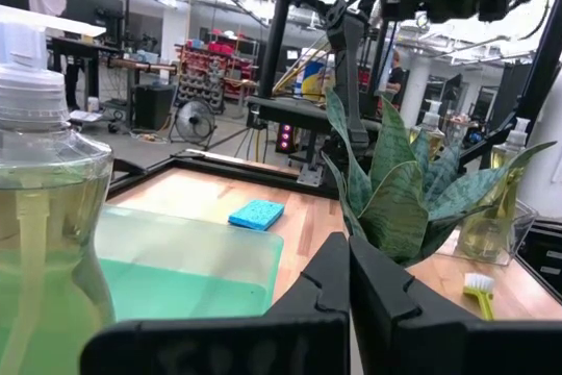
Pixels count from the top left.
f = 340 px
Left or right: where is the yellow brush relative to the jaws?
Right.
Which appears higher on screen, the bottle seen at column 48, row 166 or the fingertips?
The bottle seen at column 48, row 166.
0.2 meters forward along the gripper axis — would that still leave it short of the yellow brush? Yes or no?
Yes.
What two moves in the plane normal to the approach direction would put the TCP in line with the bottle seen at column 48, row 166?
0.129 meters left / 0.016 meters up.
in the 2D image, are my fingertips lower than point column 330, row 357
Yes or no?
No.
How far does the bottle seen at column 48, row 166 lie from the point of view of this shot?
0.146 meters.
